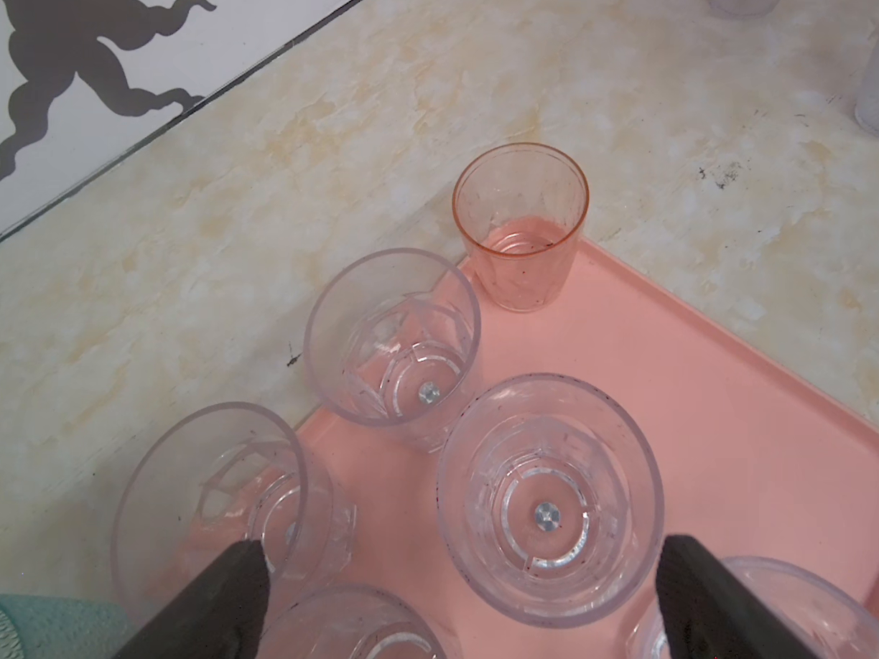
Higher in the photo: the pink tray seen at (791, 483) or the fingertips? The pink tray seen at (791, 483) is higher in the photo.
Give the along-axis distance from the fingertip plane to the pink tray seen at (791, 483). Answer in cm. Roughly 11.5 centimeters ahead of the tips.
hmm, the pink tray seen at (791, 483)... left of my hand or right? right
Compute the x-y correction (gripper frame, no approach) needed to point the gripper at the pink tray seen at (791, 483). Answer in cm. Move the gripper 17.2 centimeters right and 10.3 centimeters down.
